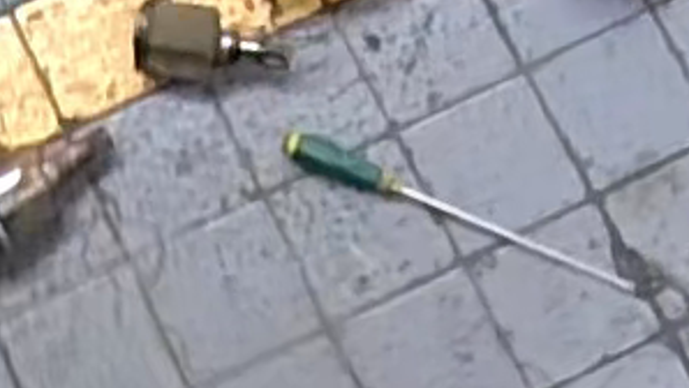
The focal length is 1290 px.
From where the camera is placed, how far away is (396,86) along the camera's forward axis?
136.6cm

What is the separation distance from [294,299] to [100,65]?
1.047ft

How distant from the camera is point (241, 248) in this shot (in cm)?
132.0

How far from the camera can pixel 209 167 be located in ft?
4.37

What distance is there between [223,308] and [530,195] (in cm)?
33.9

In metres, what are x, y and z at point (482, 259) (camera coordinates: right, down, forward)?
(0.139, 0.067, 1.317)

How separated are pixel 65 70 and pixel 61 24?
0.167 ft

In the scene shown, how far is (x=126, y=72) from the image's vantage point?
134.6 cm

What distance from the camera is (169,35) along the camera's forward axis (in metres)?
1.29

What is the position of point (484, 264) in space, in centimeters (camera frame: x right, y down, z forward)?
(14.2, 7.2, 131.7)

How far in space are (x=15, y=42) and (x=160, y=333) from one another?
0.35 metres

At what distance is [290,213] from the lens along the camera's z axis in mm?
1325

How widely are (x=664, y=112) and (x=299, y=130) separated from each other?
0.39m

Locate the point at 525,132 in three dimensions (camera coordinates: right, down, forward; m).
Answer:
(0.190, -0.064, 1.367)

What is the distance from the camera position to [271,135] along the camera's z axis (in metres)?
1.34

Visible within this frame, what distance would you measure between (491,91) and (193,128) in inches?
12.43

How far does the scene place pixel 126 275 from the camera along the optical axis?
130.7 cm

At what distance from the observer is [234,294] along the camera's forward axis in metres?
1.31
